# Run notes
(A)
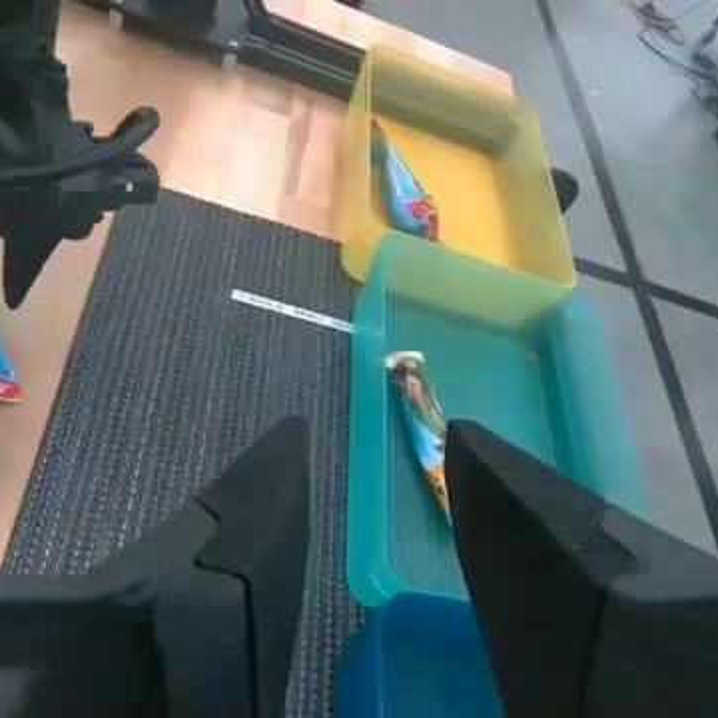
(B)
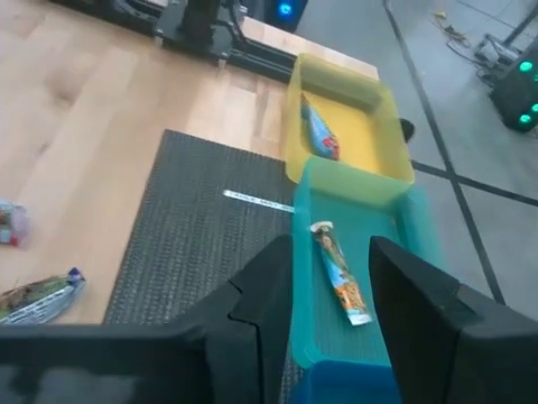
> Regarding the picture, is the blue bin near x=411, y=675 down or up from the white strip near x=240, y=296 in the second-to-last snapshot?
Down.
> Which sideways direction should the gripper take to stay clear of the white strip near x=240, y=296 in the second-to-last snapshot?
Right.
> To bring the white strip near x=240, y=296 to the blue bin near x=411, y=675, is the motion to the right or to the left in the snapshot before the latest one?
Right.
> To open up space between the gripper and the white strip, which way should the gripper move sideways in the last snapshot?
Right.
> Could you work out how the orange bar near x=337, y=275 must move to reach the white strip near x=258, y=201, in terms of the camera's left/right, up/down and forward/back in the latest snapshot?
Left by 101mm, up by 90mm and forward by 48mm.
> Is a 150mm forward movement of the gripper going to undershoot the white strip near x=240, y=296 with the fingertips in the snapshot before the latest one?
Yes.
